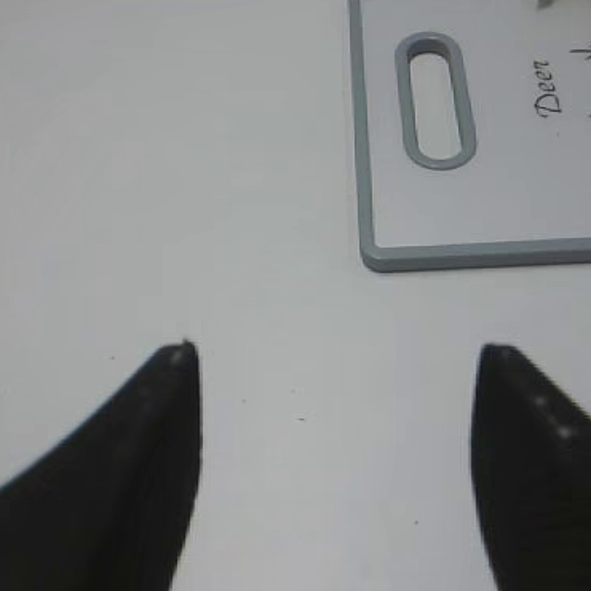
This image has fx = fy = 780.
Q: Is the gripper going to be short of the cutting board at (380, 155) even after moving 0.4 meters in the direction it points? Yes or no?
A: no
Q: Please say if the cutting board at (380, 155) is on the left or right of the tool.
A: I'd say right.
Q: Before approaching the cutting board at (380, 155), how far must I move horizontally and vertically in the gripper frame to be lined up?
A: Shift 0.030 meters to the right and 0.063 meters down.
